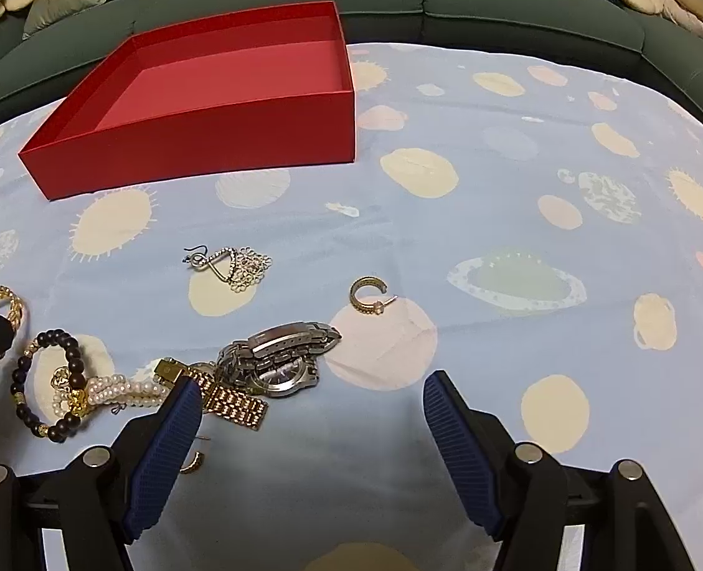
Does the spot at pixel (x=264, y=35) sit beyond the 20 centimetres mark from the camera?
Yes.
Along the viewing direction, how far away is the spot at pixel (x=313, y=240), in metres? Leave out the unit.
0.192
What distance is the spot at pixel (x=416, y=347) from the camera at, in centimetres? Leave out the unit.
15.8
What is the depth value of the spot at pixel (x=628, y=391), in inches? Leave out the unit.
5.5
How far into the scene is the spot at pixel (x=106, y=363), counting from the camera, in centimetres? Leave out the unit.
15.1
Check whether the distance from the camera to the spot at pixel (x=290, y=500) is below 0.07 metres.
No.
